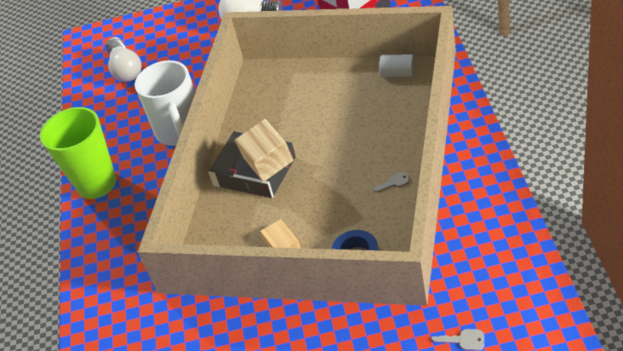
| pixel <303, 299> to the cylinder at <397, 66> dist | 0.35 m |
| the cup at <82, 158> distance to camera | 1.14 m |
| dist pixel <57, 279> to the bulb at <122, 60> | 0.99 m |
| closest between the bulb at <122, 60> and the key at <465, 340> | the key |
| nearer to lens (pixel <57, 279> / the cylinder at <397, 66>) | the cylinder at <397, 66> |
